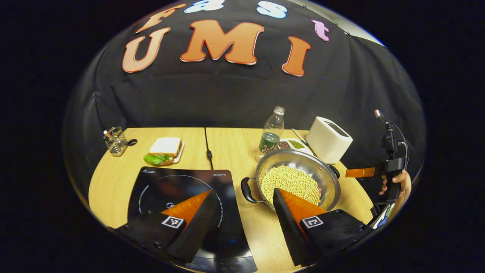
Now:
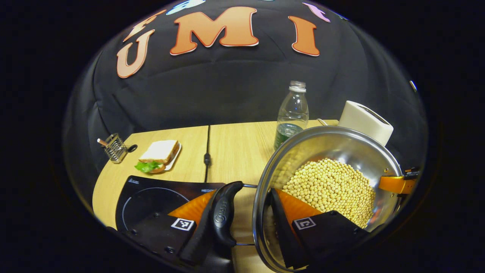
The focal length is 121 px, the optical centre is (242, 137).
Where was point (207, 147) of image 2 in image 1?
[206, 145]
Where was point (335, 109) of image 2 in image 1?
[307, 121]
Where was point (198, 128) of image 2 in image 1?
[195, 129]
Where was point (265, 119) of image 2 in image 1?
[251, 126]
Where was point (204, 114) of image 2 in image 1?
[200, 117]
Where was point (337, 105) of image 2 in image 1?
[310, 118]
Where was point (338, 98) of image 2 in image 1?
[313, 112]
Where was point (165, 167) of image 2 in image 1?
[173, 160]
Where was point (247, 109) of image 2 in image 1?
[237, 116]
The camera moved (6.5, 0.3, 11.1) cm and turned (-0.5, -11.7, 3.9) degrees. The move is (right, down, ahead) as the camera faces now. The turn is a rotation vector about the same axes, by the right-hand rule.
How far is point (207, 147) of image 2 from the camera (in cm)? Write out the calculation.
In image 1: (206, 145)
Lens distortion: small
Corrected for the turn = (206, 145) rotated by (0.5, 11.7, -3.9) degrees = (232, 145)
Parallax in x = 232 - 207 = 25 px
Pixels from centre = 232 - 242 = -10 px
Depth = (focal length · move right - pixels from centre · move ahead) / parallax = (121 · 6.5 - (-10) · 11.1) / 25 = (786.5 - (-111)) / 25 = 897.5 / 25 = 35.9 cm
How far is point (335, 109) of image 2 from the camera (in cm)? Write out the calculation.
In image 1: (307, 121)
Lens distortion: too large to triangulate
Estimated depth ≈ 46.9 cm
